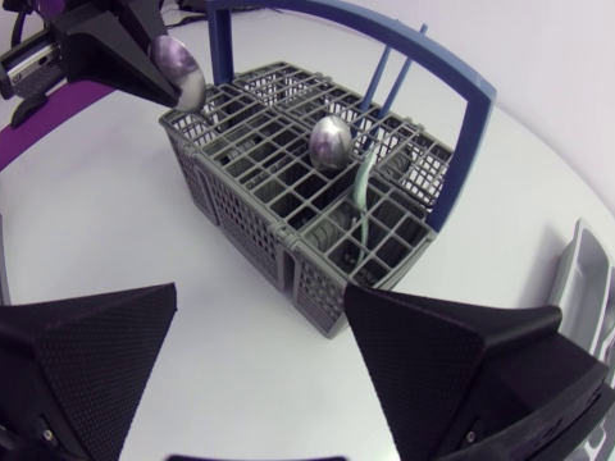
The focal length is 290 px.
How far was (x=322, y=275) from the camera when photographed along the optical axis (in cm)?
15.6

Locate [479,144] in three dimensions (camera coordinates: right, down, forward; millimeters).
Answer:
(79, -37, 110)

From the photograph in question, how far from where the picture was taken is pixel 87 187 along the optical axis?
0.315 metres

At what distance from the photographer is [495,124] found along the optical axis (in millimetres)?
448

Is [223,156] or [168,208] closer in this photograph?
[223,156]

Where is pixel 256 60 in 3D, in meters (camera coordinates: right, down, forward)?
(-0.093, -0.343, 0.512)

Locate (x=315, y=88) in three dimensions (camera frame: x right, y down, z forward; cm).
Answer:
(1.1, -12.5, 23.7)

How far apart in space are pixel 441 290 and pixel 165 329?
262 mm

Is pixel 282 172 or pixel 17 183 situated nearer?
pixel 282 172

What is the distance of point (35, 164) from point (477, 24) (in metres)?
0.902

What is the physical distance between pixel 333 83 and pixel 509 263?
286 millimetres

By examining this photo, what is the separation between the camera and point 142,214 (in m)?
0.298

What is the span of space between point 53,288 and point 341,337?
317 mm

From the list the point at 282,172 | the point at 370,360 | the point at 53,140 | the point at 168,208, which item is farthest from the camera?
the point at 53,140

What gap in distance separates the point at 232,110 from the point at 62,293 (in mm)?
272

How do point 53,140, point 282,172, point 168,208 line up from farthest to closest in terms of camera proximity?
point 53,140 → point 168,208 → point 282,172

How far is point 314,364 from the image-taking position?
0.752 ft

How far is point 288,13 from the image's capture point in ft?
2.368

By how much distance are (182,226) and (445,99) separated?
1.656 feet

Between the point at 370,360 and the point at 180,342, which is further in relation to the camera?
the point at 180,342

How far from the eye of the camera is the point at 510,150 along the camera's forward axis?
41.0cm

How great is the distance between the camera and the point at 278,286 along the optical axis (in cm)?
24.5

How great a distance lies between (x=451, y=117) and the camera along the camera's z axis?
44.1cm
